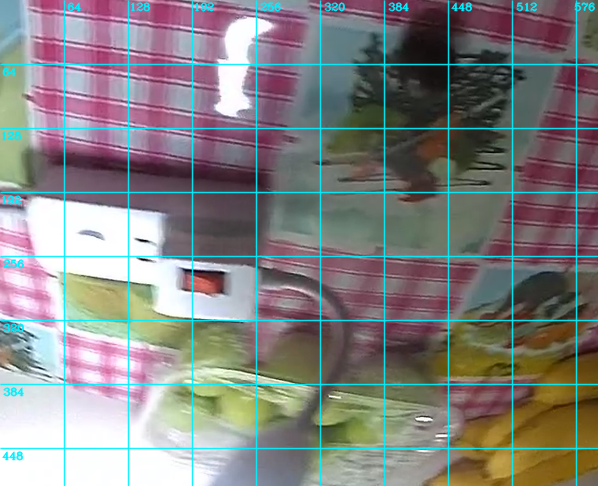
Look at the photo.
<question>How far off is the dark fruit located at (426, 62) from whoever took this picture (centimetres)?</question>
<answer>roughly 21.3 cm</answer>
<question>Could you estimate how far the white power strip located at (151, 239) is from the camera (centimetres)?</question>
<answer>roughly 25.8 cm</answer>
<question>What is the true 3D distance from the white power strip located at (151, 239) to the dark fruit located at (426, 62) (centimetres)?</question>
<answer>roughly 14.5 cm</answer>
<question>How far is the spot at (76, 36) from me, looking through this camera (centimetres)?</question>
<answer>roughly 21.9 cm</answer>
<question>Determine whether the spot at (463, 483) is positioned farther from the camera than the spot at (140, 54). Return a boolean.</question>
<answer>true</answer>
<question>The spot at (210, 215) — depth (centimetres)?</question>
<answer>roughly 25.2 cm</answer>
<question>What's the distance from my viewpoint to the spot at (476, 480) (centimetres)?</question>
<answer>roughly 38.4 cm</answer>
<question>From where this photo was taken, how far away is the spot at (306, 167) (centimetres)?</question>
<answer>roughly 26.7 cm</answer>
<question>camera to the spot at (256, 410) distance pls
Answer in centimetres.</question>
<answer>roughly 35.8 cm</answer>
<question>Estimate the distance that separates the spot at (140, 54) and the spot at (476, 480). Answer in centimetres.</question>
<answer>roughly 36.8 cm</answer>
